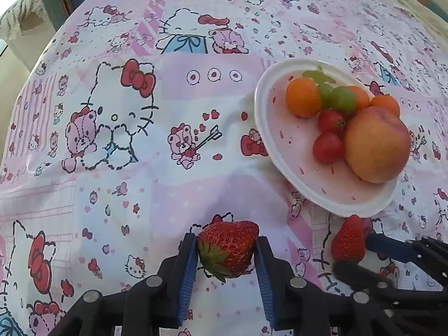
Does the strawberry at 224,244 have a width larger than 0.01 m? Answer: yes
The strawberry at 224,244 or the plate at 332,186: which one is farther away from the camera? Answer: plate
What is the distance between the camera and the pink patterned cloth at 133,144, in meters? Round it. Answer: 0.19
